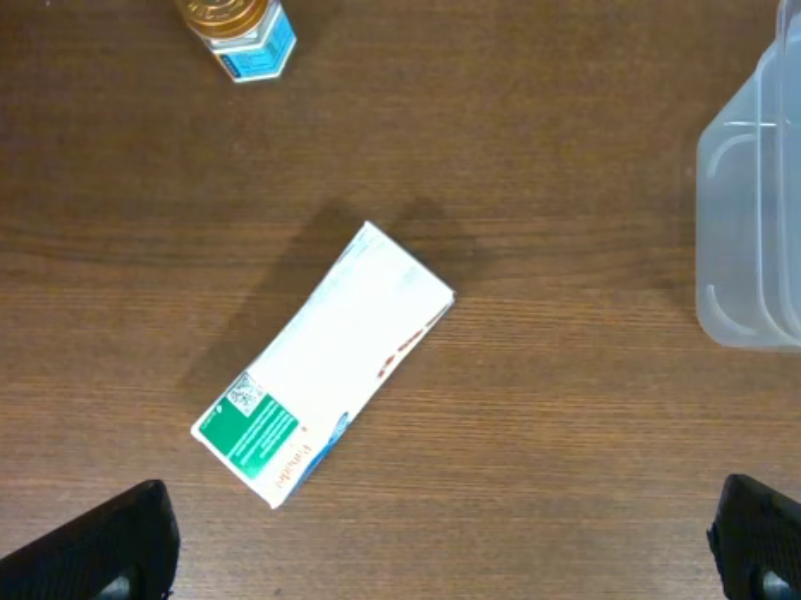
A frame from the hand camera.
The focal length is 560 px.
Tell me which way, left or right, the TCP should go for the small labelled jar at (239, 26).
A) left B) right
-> A)
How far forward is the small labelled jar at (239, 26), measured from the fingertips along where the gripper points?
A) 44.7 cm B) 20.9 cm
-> B)
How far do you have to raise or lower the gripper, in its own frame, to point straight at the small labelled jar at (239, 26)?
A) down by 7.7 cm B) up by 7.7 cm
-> B)
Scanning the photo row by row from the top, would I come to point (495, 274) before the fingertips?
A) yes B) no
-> A)
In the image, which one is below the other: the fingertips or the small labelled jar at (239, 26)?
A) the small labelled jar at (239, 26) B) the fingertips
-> B)
